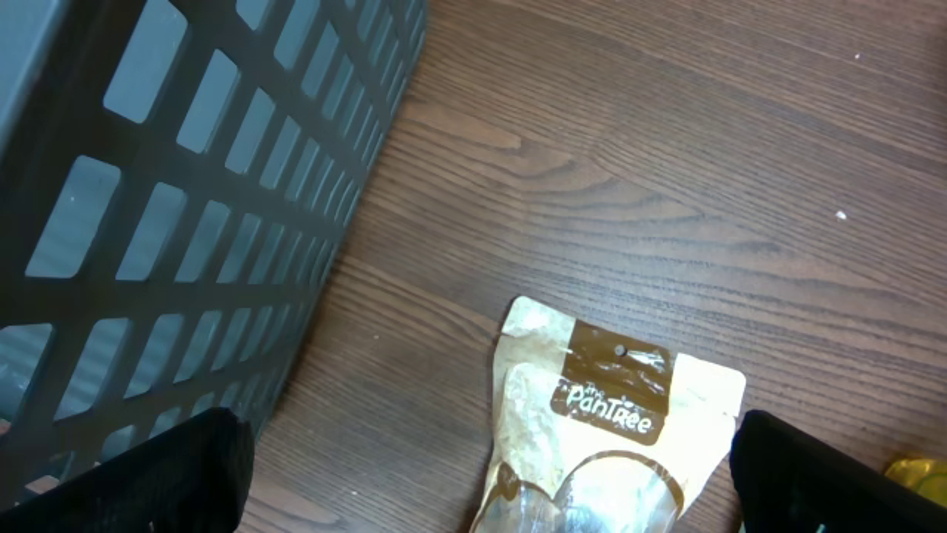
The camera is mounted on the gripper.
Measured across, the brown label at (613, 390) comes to 2.7 inches.
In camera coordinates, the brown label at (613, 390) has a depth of 11.9 inches.
